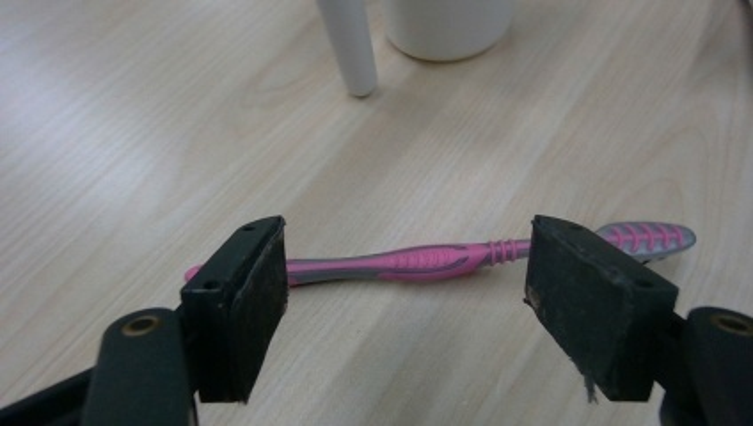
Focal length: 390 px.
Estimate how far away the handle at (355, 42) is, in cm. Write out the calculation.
True size ≈ 1.6 cm
Endpoints: (334, 50), (370, 38)
Apparent size = √((370 - 334)² + (50 - 38)²) = 38 px
Distance from the camera = focal length × true size / apparent size = 390 × 1.6 / 38 = 16.4 cm
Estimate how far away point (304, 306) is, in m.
0.150
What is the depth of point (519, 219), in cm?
15.4
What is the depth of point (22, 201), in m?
0.203
